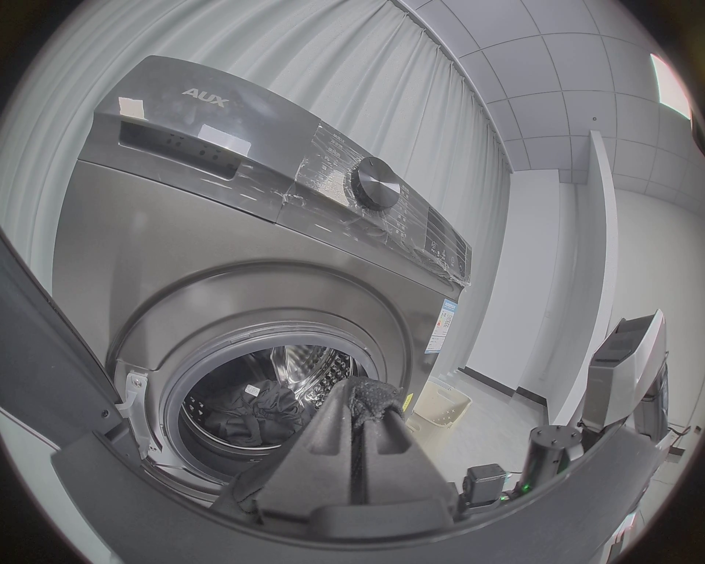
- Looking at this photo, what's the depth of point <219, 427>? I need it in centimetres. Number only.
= 27.0
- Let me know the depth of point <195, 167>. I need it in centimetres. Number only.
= 11.0
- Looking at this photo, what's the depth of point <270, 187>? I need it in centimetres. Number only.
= 14.3
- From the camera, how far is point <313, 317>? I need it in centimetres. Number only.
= 20.7
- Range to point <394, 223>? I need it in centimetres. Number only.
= 21.8
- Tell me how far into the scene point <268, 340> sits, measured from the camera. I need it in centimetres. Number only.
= 17.7
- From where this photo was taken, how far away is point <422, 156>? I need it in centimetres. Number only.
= 96.7
